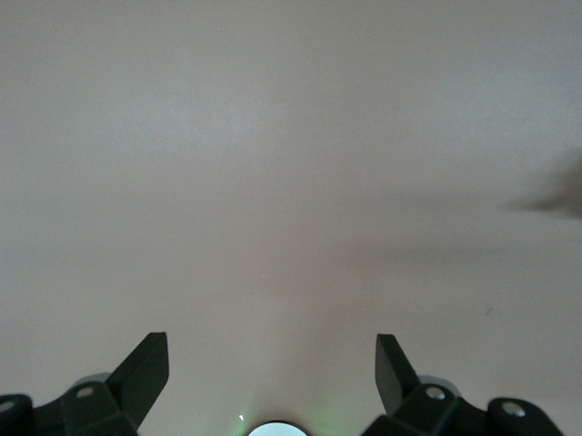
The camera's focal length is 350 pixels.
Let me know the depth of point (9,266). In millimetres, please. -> 666 mm
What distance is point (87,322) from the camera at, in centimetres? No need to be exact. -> 68 cm
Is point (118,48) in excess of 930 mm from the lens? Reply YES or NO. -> NO
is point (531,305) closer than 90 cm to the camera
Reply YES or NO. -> YES
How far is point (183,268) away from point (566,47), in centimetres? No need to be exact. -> 73 cm
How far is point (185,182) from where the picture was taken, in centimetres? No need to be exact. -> 62 cm
